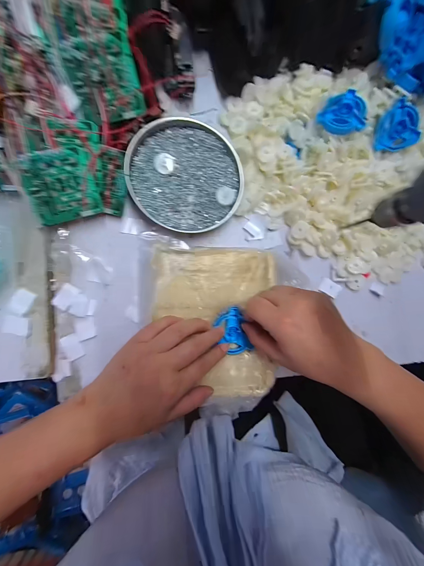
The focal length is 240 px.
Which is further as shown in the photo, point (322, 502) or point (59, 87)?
point (59, 87)

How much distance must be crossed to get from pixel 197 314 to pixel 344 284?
21.3 cm

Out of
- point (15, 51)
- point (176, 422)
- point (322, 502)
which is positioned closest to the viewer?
point (322, 502)

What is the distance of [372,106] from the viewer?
11.97 inches

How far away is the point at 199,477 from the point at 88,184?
1.014 feet

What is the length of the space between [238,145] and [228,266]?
15.6 centimetres

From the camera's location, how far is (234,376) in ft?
0.943

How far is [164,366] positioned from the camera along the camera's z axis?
23.4cm

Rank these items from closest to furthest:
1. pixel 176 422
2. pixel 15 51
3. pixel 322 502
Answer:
1. pixel 322 502
2. pixel 15 51
3. pixel 176 422

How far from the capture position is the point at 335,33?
11.42 inches

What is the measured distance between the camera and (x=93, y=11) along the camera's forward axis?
232mm

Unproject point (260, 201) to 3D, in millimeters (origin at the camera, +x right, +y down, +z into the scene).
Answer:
(65, -108, 321)

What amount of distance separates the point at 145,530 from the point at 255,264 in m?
0.259

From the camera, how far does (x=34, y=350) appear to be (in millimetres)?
274

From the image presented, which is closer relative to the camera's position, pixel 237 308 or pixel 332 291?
pixel 237 308

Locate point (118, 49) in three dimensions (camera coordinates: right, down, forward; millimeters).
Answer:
(-94, -235, 243)

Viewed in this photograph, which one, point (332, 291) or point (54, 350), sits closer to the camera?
point (54, 350)

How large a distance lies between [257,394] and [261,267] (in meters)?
0.152

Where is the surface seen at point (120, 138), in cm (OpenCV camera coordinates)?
(-10.3, -16.3, 27.3)

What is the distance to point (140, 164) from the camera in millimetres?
289

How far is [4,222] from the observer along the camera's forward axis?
0.265 m

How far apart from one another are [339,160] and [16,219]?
391mm

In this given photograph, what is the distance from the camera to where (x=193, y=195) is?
308 millimetres
